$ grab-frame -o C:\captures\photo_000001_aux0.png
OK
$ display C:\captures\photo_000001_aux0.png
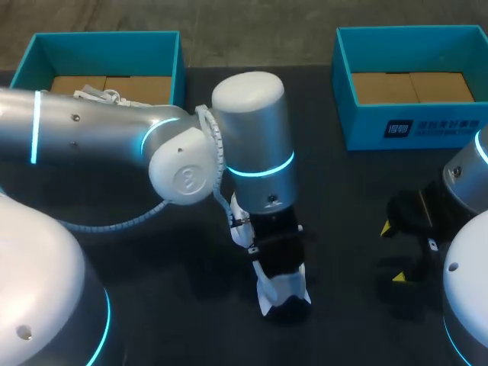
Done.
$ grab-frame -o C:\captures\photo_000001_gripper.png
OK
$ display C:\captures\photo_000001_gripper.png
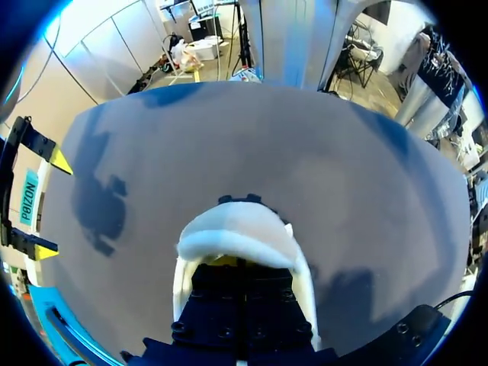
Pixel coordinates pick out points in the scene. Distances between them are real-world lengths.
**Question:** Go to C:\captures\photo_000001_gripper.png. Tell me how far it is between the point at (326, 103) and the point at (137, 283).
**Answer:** 16 inches or so.

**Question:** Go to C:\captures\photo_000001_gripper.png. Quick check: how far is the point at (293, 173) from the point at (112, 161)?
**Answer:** Around 12 inches, point to point.

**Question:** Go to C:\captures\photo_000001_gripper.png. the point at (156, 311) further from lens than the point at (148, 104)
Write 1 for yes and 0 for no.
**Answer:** 0

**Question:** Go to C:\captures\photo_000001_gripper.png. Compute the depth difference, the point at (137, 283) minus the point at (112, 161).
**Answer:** Just about -3 inches.

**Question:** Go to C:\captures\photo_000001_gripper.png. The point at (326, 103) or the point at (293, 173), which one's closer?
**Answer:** Pretty sure it's the point at (293, 173).

